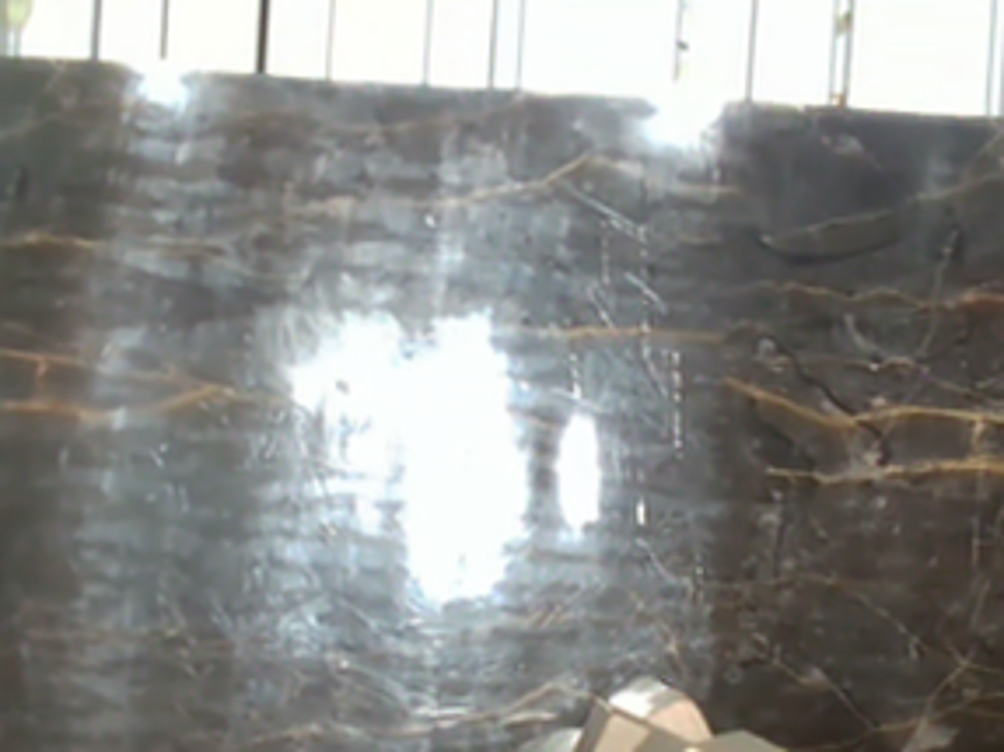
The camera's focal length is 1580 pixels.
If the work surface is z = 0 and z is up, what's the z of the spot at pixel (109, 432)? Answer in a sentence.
Its height is 0.0 centimeters.
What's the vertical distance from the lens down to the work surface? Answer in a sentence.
The camera is at 43.6 centimeters.
